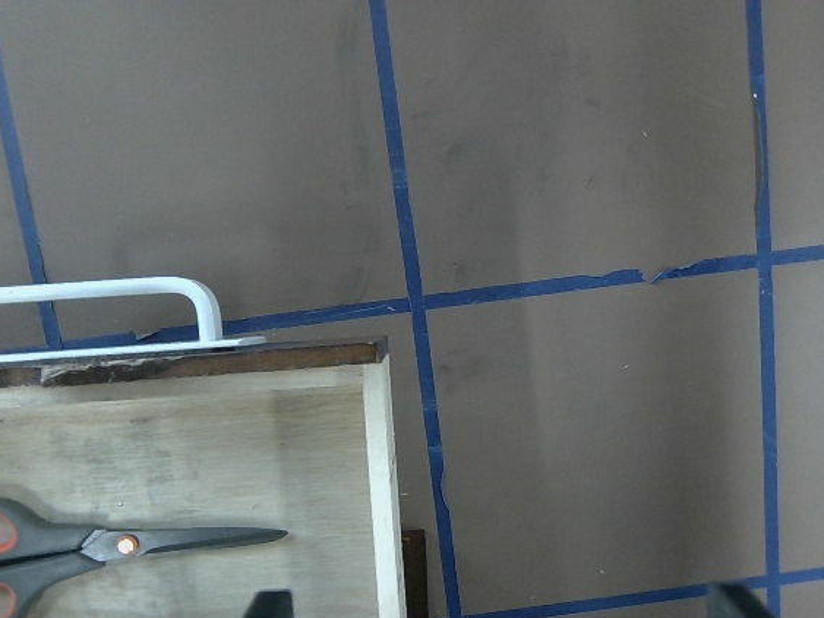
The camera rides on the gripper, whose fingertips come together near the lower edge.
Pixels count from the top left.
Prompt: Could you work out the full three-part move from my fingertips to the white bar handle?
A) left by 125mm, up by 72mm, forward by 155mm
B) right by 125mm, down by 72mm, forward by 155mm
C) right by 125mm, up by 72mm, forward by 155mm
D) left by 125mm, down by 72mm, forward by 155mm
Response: A)

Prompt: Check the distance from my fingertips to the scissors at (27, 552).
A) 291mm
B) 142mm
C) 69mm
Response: A)

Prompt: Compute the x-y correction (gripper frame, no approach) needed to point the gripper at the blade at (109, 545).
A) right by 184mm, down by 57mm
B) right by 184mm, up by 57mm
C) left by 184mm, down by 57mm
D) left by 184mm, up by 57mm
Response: C)

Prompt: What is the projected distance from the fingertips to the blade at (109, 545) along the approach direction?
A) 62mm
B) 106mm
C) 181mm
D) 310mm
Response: C)

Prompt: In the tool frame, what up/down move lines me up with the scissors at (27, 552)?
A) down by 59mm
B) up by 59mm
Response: A)

